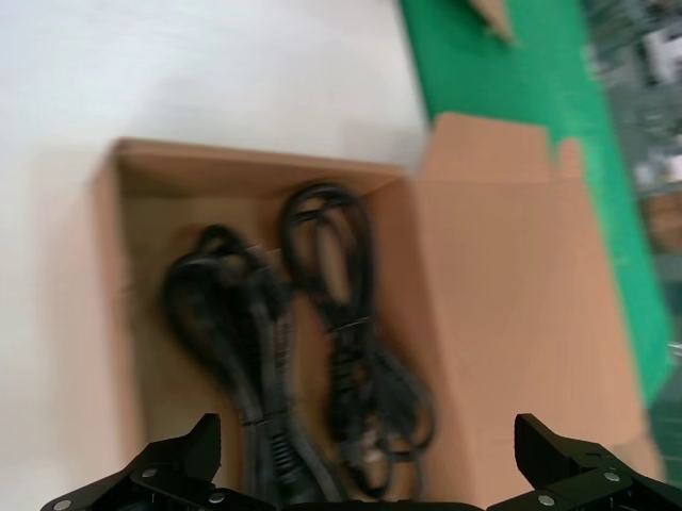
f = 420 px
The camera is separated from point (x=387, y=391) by 0.24 m.
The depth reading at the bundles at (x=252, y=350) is 0.20 m.
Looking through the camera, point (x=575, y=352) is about 0.33 m away.
